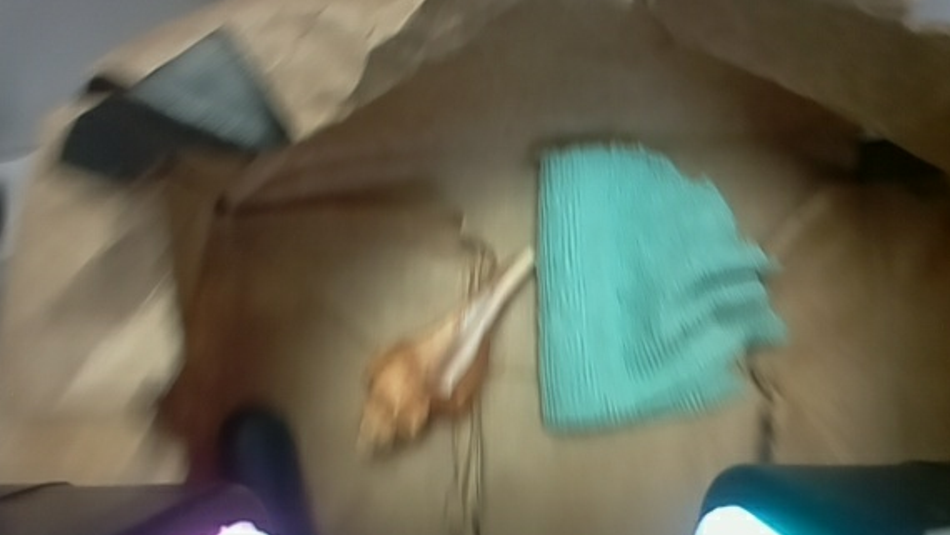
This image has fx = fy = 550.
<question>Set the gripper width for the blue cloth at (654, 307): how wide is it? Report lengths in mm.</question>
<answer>The physical width of the blue cloth at (654, 307) comes out to 75mm.</answer>
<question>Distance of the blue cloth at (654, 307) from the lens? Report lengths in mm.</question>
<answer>The blue cloth at (654, 307) sits 184mm from the camera.</answer>
